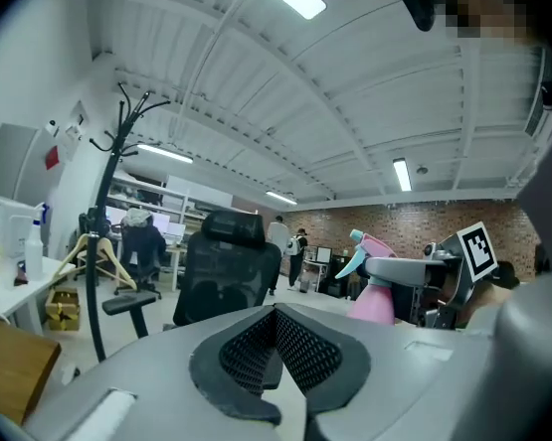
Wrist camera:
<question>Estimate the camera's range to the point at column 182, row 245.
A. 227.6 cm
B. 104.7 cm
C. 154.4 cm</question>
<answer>A. 227.6 cm</answer>
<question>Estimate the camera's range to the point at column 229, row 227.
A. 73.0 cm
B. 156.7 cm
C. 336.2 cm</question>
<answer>A. 73.0 cm</answer>
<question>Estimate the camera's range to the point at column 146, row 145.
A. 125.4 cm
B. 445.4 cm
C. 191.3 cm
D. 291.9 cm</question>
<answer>C. 191.3 cm</answer>
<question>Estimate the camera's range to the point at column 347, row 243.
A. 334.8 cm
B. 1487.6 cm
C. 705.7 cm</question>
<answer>A. 334.8 cm</answer>
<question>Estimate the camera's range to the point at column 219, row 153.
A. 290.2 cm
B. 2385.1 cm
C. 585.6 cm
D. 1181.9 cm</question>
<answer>A. 290.2 cm</answer>
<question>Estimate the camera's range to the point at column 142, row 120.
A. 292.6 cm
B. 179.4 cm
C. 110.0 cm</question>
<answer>B. 179.4 cm</answer>
